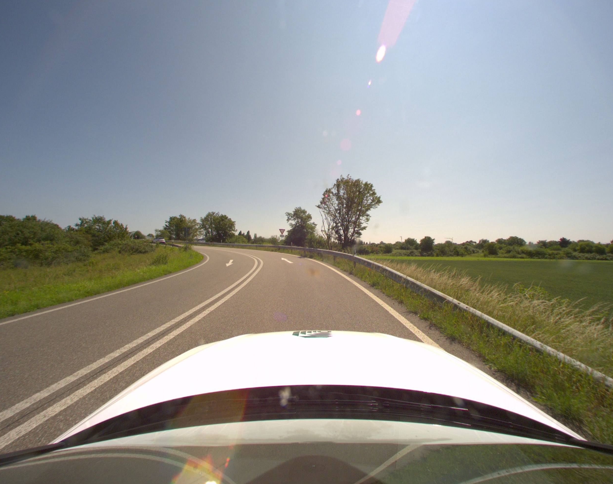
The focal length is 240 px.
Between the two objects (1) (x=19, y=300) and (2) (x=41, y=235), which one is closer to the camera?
(1) (x=19, y=300)

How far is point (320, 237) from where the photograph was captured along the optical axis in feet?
99.0

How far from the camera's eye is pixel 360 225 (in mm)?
24355

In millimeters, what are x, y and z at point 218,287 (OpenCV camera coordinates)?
(-2996, 1518, 8147)

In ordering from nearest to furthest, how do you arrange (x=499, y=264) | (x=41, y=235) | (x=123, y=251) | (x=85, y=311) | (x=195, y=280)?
(x=85, y=311), (x=195, y=280), (x=41, y=235), (x=123, y=251), (x=499, y=264)

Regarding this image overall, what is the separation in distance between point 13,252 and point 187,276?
16.8 metres

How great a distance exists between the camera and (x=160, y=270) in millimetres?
11963

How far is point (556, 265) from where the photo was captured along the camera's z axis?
1623 inches

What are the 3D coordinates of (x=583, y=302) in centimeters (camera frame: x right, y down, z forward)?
(1655, 353, 1406)

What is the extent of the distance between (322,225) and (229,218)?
1336 inches

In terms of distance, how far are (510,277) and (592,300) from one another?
12.7 metres

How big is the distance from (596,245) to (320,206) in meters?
108

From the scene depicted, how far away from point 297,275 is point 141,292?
18.3 feet

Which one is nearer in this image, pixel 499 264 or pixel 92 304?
pixel 92 304

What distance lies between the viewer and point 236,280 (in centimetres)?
936

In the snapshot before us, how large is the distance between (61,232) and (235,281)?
2558 centimetres

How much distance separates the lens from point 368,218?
23.9 metres

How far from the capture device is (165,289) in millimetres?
8002

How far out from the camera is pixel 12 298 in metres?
6.65

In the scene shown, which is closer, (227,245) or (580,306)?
(580,306)

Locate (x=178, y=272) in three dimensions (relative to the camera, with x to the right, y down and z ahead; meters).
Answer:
(-6.82, 1.59, 12.77)

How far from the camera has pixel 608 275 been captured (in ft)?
87.8

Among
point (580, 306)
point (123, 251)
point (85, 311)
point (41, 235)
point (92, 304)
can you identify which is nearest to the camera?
point (85, 311)
